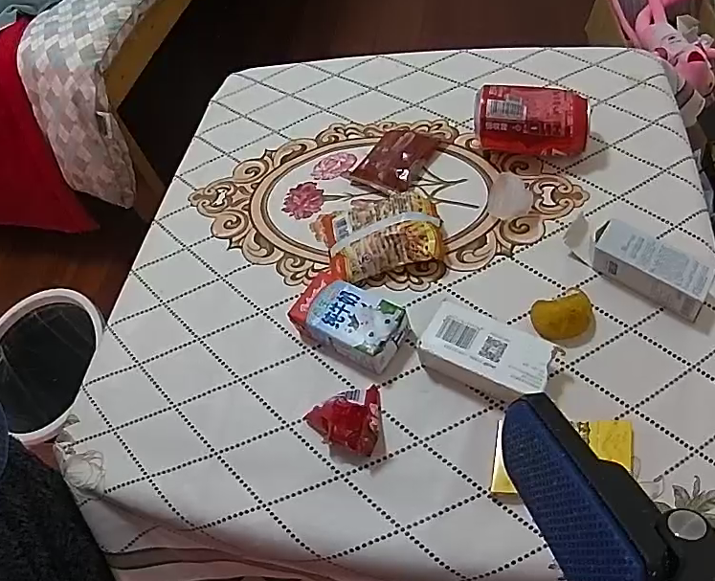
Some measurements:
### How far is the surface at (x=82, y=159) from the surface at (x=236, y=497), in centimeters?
78 centimeters

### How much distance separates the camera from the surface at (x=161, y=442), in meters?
0.47 meters

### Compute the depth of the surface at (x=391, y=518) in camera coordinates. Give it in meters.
0.40 meters

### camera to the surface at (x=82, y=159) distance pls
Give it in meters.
0.97 meters

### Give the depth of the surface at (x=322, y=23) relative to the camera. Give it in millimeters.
1567 millimeters

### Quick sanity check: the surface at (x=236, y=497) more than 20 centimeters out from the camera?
yep

